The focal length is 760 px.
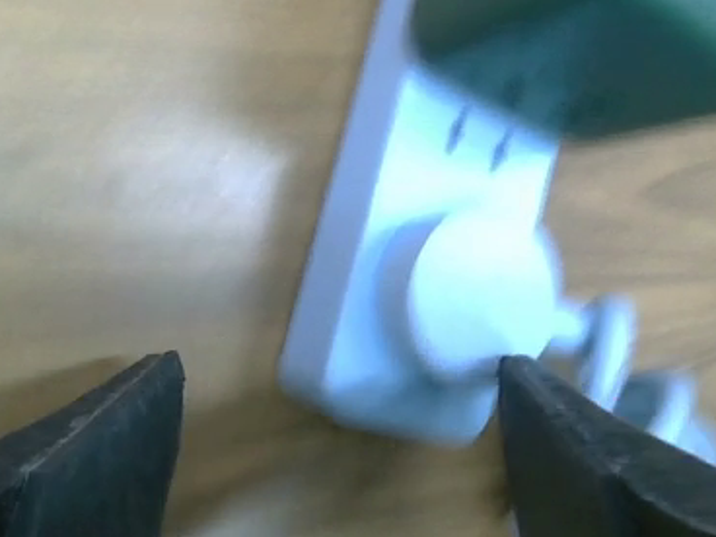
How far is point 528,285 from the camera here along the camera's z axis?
155mm

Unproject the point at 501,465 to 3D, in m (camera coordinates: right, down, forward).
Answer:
(0.039, 0.054, 0.208)

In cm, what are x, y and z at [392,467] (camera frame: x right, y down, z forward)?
(0.9, 5.0, 19.0)

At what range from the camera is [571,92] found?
0.14m

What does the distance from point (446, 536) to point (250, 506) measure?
5.8 centimetres

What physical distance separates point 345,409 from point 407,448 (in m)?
0.04

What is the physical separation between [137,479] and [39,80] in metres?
0.08

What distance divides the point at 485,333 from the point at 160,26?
0.305ft

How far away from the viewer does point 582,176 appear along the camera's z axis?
0.734ft

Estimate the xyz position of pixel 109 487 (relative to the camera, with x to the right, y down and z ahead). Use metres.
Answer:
(-0.036, 0.032, 0.109)

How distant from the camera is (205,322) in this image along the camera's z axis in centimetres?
16.6

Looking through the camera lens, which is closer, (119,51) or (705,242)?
(119,51)

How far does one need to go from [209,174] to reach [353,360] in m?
0.05

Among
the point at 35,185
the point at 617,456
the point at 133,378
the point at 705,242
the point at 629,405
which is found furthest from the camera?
the point at 705,242

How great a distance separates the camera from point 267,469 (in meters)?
0.17

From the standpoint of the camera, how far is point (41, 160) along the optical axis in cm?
15.0

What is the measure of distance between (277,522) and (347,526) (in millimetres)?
19

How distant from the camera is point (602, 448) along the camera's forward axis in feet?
0.31

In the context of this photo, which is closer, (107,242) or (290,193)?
(107,242)

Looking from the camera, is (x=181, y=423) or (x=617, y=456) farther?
(x=181, y=423)

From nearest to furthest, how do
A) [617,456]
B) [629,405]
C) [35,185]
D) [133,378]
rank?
[617,456] → [133,378] → [35,185] → [629,405]

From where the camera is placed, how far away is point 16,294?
147 millimetres

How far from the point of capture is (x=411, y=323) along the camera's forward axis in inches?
5.69
